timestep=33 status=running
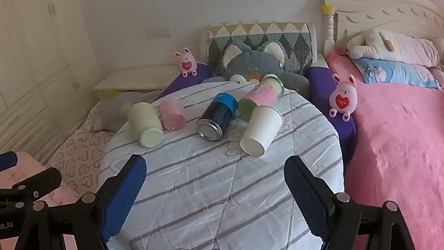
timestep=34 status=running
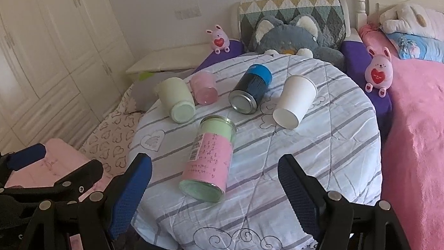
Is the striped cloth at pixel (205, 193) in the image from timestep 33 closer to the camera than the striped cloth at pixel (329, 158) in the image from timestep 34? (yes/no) no
